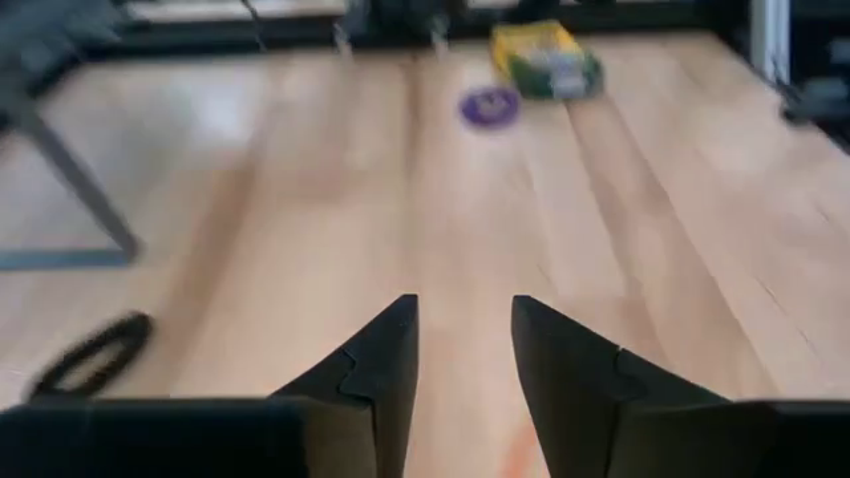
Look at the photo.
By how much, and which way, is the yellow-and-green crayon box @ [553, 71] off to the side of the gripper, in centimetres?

right: 9.9

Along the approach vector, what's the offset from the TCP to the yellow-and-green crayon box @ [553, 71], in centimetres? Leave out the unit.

31.1

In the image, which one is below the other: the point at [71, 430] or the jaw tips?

the point at [71, 430]

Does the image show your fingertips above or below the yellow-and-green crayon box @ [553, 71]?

below

